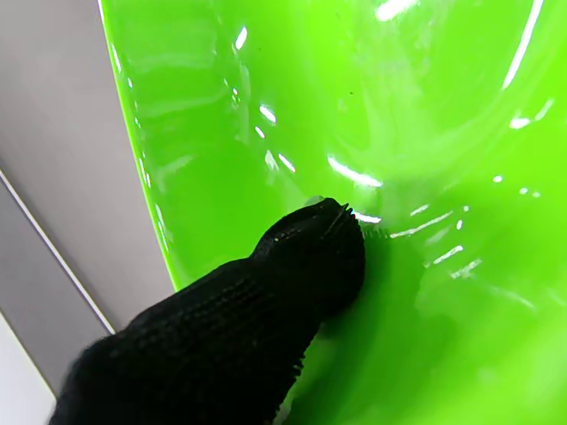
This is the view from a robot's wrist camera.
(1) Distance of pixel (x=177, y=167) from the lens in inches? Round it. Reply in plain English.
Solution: 6 in, roughly.
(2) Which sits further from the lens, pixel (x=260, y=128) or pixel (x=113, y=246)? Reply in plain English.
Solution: It would be pixel (x=113, y=246).
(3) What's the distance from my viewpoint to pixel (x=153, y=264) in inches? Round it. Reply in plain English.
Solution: Approximately 12 in.
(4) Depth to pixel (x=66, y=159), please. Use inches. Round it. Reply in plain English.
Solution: 14 in from the camera.
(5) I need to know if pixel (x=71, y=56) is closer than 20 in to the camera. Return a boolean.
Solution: true
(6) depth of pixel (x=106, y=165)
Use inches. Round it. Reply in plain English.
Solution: Roughly 13 in.
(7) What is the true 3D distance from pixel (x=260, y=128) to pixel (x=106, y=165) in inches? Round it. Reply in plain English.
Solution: They're about 9 in apart.
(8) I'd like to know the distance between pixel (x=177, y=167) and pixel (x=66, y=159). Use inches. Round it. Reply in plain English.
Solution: Estimated: 9 in.
